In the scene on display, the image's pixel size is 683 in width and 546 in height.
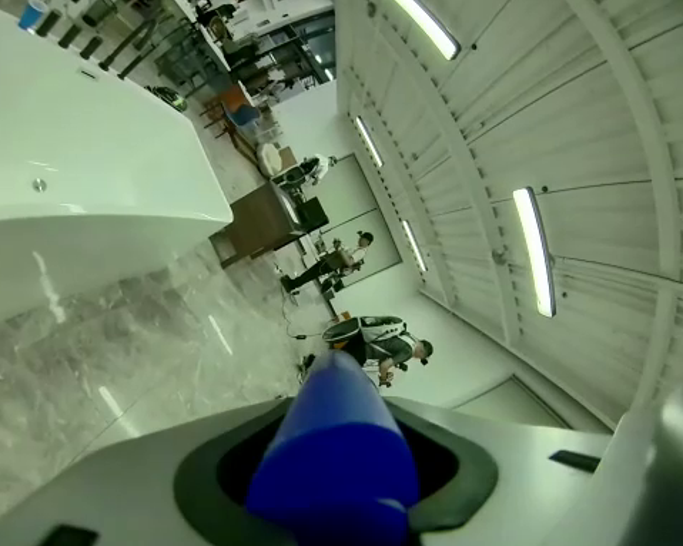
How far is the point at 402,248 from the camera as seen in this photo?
5.446 metres

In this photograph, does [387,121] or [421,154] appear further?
[387,121]

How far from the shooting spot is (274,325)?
2285 mm

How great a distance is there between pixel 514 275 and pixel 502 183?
3.889 feet

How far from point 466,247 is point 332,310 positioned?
3694 millimetres

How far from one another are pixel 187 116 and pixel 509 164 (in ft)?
12.546

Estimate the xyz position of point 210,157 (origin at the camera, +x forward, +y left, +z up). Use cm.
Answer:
(246.1, 173.4, 159.2)

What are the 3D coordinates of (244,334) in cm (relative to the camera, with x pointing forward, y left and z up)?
(165.6, 81.3, -50.8)

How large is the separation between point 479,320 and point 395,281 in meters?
2.399

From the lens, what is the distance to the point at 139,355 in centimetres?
70.5

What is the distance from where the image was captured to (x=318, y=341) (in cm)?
361.5

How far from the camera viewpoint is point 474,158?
2.185m

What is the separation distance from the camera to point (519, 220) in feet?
6.316

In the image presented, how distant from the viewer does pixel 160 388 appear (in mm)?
729

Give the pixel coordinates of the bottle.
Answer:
(335, 468)

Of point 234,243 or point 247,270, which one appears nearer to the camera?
point 234,243

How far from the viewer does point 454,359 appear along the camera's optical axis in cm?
311.1

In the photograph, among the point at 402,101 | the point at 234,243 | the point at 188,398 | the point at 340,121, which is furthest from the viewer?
the point at 340,121
